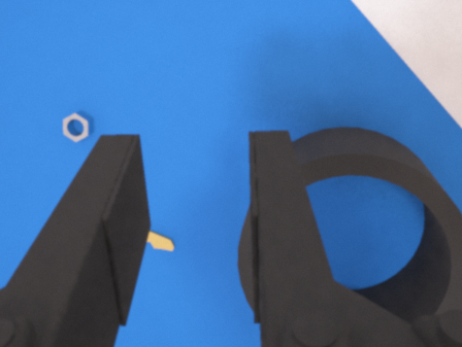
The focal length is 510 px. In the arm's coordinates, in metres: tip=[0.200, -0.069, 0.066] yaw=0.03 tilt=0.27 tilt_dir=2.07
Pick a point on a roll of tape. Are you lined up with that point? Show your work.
Roll of tape: at (438, 249)
Where the gripper would land: (260, 86)
Offset right in the picture ≈ 0.078 m
Offset up in the picture ≈ -0.067 m
Picture right, in the arm's axes = (cos(yaw), sin(yaw)) = (cos(0.03), sin(0.03)) = (1.000, 0.030)
Picture up, in the arm's axes = (-sin(yaw), cos(yaw)) = (-0.030, 1.000)
Move = offset right * picture right + offset up * picture up = 0.078 * (1.000, 0.030) + (-0.067) * (-0.030, 1.000) = (0.080, -0.065) m
Target = tip + move = (0.200, -0.069) + (0.080, -0.065) = (0.280, -0.134) m
Distance to move = sqrt(0.080^2 + (-0.065)^2) = 0.103 m
Lined up (within 0.02 m)? 0.103 >= 0.02, so no
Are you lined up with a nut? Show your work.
Nut: at (71, 129)
Where the gripper would land: (260, 86)
Offset right in the picture ≈ -0.096 m
Offset up in the picture ≈ -0.020 m
Picture right, in the arm's axes = (cos(yaw), sin(yaw)) = (cos(0.03), sin(0.03)) = (1.000, 0.030)
Picture up, in the arm's axes = (-sin(yaw), cos(yaw)) = (-0.030, 1.000)
Move = offset right * picture right + offset up * picture up = -0.096 * (1.000, 0.030) + (-0.020) * (-0.030, 1.000) = (-0.095, -0.023) m
Target = tip + move = (0.200, -0.069) + (-0.095, -0.023) = (0.105, -0.092) m
Distance to move = sqrt((-0.095)^2 + (-0.023)^2) = 0.098 m
Lined up (within 0.02 m)? 0.098 >= 0.02, so no
